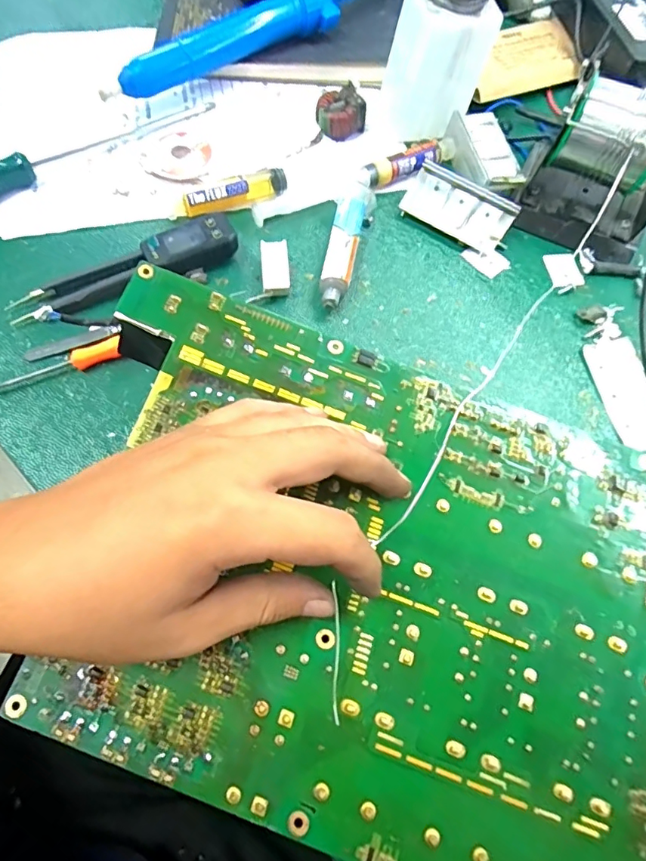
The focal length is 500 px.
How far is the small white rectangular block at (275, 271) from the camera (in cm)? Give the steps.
Edge pixels: (273, 241), (276, 295)
Real size ≈ 3.5 cm
Size in pixels = √((276 - 273)² + (295 - 241)²) = 54 px
Distance from the camera = focal length · real size / size in pixels = 500 · 3.5 / 54 = 32.4 cm
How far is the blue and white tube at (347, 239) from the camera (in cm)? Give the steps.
Edge pixels: (363, 184), (323, 306)
Real size ≈ 8.4 cm
Size in pixels = √((363 - 323)² + (306 - 184)²) = 128 px
Distance from the camera = focal length · real size / size in pixels = 500 · 8.4 / 128 = 32.8 cm
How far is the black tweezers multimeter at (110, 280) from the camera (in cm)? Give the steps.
Edge pixels: (8, 308), (236, 232)
Real size ≈ 15.1 cm
Size in pixels = √((236 - 8)² + (308 - 232)²) = 240 px
Distance from the camera = focal length · real size / size in pixels = 500 · 15.1 / 240 = 31.5 cm
